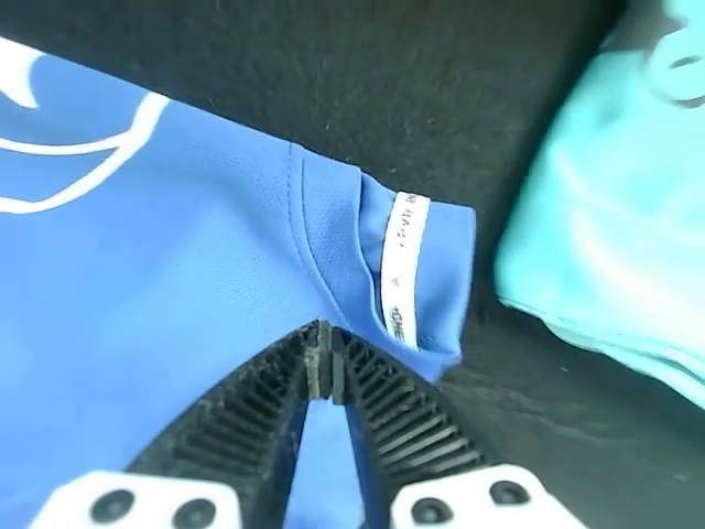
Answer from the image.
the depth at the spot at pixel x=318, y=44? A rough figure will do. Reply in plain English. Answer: Roughly 18 centimeters from the viewpoint.
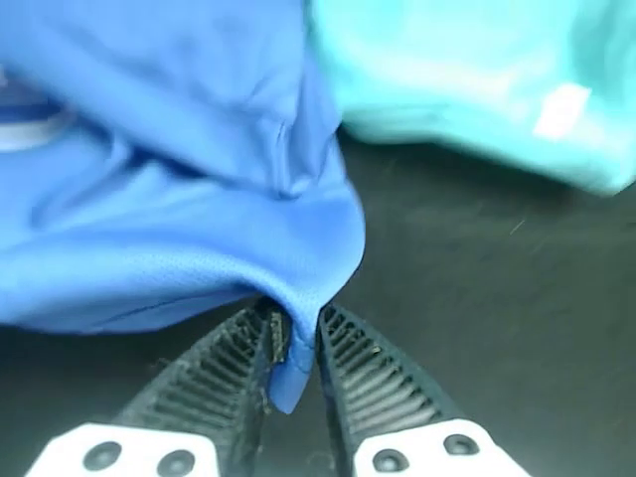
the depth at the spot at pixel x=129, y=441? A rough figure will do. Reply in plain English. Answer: Roughly 7 centimeters from the viewpoint.
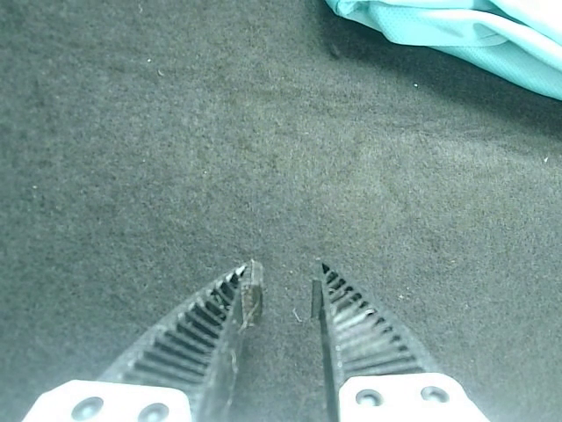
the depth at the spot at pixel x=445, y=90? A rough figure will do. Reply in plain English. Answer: Roughly 18 centimeters from the viewpoint.
